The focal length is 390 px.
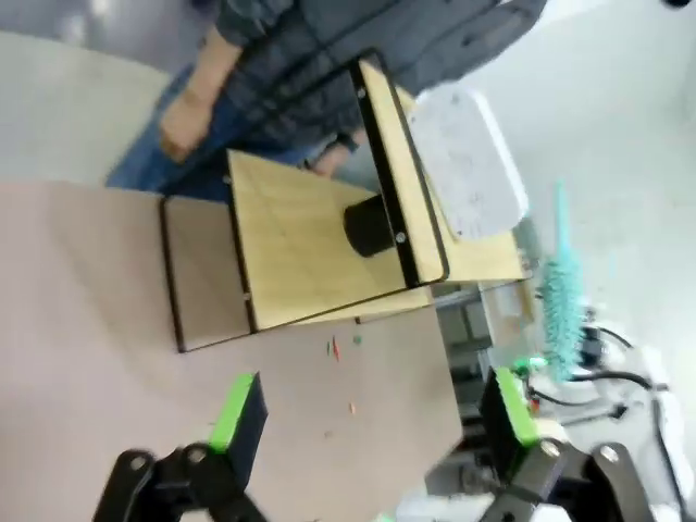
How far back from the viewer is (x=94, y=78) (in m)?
1.327

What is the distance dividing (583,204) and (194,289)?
370.9 cm

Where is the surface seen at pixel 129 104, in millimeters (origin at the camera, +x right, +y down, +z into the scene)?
(-974, -722, 1471)

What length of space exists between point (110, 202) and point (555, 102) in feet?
10.571

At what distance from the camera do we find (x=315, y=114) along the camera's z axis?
649 mm

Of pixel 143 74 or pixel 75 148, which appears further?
pixel 143 74

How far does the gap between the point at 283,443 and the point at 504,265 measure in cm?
40.8

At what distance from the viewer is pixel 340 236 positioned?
1.769 feet

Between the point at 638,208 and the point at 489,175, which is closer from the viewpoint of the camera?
the point at 489,175

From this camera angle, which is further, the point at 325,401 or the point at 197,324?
the point at 325,401

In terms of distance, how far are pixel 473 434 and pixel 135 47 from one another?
292.2 centimetres

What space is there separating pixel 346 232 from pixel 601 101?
3247mm

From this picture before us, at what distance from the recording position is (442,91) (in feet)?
1.035

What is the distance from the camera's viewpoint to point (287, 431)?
0.565 meters

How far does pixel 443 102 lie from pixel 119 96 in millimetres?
1675

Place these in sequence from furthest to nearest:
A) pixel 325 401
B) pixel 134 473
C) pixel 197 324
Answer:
1. pixel 325 401
2. pixel 197 324
3. pixel 134 473

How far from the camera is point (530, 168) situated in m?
3.573

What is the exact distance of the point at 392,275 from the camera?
0.621 metres

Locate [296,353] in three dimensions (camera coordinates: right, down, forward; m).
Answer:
(-0.085, 0.142, 0.631)

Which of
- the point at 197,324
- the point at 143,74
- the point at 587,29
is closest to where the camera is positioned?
the point at 197,324

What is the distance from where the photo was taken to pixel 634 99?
97.82 inches

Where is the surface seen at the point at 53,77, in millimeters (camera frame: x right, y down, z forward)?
(-1212, -778, 1160)

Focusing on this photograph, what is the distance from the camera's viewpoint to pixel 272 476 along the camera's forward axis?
1.682ft
